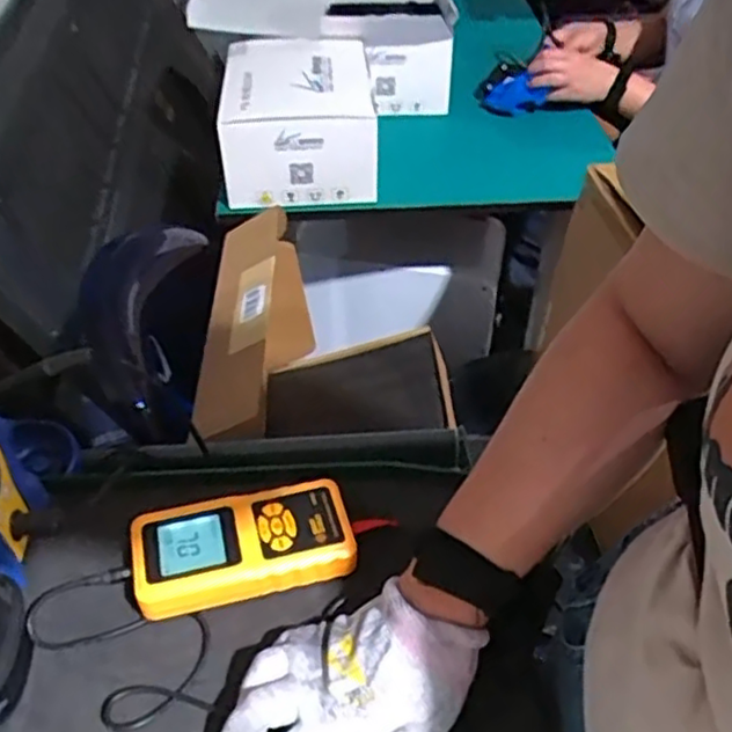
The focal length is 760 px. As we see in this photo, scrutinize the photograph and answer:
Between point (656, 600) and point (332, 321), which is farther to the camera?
point (332, 321)

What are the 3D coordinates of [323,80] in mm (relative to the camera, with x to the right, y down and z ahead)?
(-54, -365, 971)

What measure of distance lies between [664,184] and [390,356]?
714 mm

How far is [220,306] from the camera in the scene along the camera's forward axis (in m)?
0.81

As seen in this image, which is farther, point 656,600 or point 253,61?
point 253,61

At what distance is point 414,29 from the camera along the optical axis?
108.9 centimetres

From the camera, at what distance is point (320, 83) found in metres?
0.96

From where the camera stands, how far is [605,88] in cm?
119.7

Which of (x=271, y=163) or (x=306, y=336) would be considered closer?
(x=271, y=163)

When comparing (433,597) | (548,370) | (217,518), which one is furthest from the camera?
(217,518)

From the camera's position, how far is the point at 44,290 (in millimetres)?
1027

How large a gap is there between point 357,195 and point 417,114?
224 millimetres

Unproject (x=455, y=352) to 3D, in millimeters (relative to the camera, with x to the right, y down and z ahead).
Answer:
(151, -22, 1278)

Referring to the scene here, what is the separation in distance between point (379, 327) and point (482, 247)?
11.38 inches

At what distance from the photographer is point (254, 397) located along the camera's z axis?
27.45 inches

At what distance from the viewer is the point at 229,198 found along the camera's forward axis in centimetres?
93.9

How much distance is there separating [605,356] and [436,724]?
0.725 feet

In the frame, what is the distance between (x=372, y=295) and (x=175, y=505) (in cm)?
75.8

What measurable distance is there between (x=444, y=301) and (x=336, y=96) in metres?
0.41

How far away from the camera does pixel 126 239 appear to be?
81.7 cm

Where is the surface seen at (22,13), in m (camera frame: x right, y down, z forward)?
(-0.465, -0.478, 1.031)

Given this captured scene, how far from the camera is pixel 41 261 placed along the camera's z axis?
1011mm

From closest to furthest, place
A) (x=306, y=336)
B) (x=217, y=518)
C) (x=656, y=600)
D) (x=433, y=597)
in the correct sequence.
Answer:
(x=656, y=600), (x=433, y=597), (x=217, y=518), (x=306, y=336)
